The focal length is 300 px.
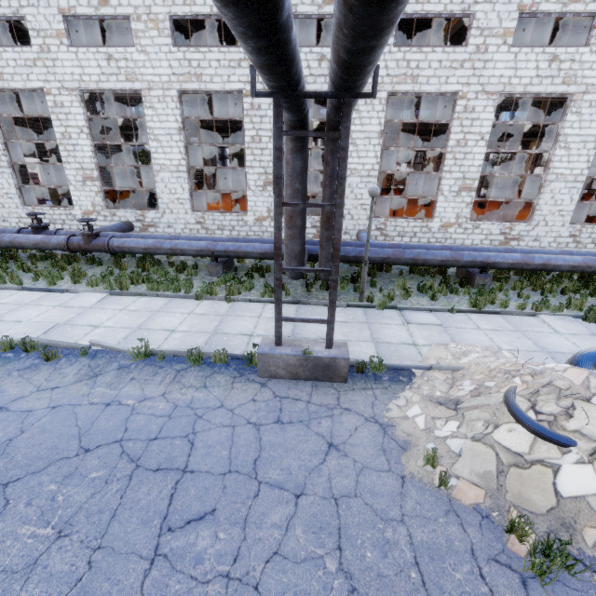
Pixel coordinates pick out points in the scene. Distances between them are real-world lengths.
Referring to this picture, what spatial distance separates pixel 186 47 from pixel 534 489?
56.2 feet

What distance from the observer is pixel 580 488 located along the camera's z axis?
356 centimetres

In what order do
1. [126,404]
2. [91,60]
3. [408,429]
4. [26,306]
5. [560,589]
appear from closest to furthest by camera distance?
[560,589], [408,429], [126,404], [26,306], [91,60]

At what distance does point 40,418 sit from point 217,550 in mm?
3766

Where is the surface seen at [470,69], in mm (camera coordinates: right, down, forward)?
(6906, -9140, 11914)

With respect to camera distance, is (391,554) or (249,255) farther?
(249,255)

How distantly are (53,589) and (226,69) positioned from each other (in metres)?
15.7

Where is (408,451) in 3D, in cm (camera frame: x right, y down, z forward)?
(161, 224, 436)

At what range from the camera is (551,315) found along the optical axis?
28.6ft

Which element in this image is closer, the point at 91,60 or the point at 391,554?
the point at 391,554

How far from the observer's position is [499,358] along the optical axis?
262 inches

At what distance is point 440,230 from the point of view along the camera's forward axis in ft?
47.2

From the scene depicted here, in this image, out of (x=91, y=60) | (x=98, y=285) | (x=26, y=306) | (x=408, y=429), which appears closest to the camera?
(x=408, y=429)

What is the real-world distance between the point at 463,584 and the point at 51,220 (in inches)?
807

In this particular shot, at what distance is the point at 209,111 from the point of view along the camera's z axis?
2922cm

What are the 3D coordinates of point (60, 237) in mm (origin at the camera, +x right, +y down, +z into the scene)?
(-9065, -2333, 11398)

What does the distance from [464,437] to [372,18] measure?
5.06 m

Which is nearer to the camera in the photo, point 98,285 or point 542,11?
point 98,285

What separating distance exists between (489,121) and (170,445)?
16.0 metres

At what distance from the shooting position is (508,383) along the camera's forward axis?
4.89m

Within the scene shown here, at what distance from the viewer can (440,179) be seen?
13.7m

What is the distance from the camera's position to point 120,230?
14.4m

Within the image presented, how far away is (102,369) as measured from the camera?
19.9ft
